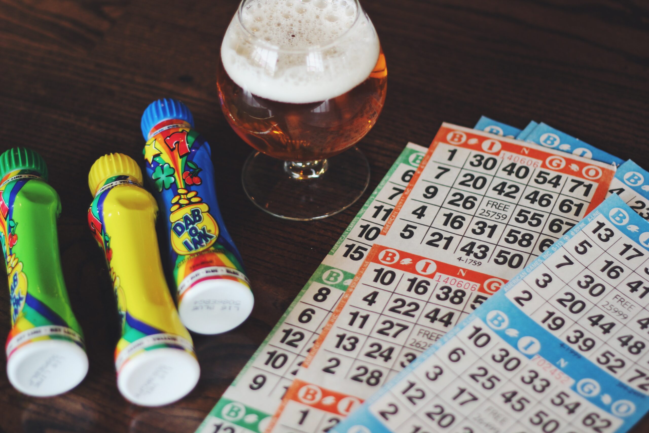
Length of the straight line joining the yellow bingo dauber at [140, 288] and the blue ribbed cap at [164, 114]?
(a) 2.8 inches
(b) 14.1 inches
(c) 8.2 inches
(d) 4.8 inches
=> d
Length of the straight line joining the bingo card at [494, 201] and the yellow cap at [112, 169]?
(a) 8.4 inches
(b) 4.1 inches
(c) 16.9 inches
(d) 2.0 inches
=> a
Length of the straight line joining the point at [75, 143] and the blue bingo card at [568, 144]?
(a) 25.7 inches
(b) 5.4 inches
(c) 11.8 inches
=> c
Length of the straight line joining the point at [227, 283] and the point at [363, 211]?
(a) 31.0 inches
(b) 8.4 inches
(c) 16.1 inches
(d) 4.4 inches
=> d
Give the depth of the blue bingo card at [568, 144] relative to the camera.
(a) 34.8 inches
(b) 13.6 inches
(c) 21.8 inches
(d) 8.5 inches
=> c
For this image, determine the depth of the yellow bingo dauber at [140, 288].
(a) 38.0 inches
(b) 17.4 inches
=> b
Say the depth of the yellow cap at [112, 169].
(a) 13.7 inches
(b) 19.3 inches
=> b
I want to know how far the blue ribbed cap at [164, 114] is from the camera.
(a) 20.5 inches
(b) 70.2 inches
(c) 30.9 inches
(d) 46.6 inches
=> a
